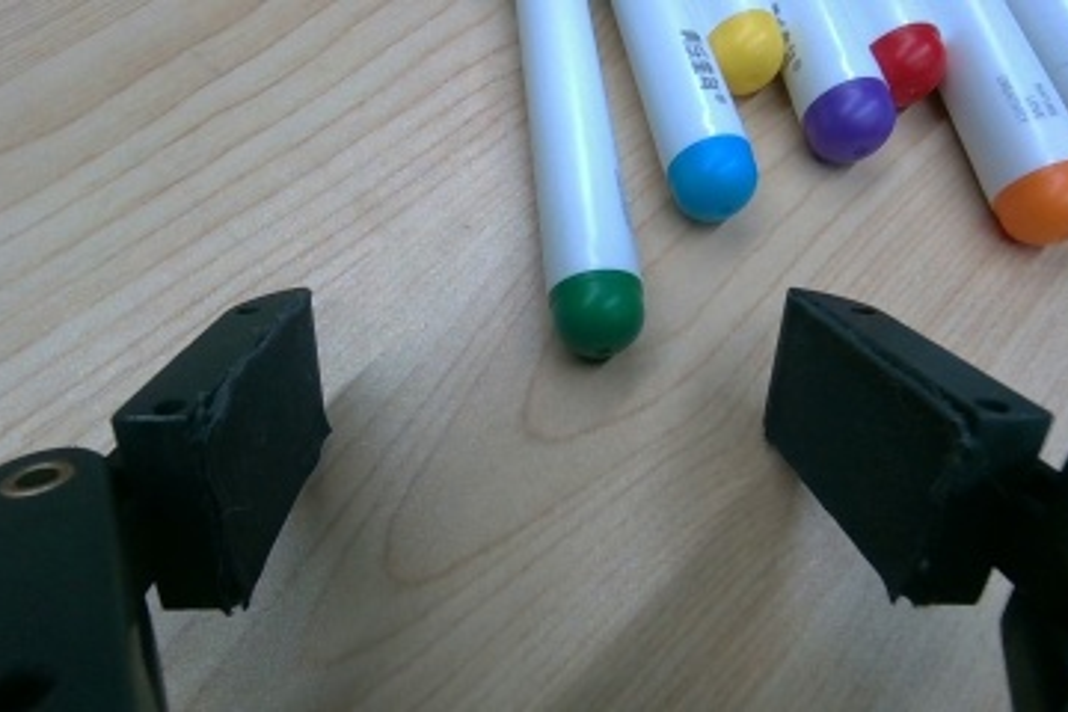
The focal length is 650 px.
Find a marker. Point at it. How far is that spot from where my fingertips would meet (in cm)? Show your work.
Where the fingertips would meet: pixel (535, 327), depth ≈ 10.8 cm
Marker: pixel (582, 223), depth ≈ 10.2 cm
Forward = object depth - fingertip depth = 10.2 - 10.8 = -0.6 cm
Right of the fingertips ≈ 0.7 cm
Down from the fingertips ≈ -1.6 cm
Total distance = √(forward² + right² + down²) = √((-0.6)² + 0.7² + (-1.6)²) = 1.8 cm
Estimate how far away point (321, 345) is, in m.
0.109
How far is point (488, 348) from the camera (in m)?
0.109
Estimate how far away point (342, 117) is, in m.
0.130
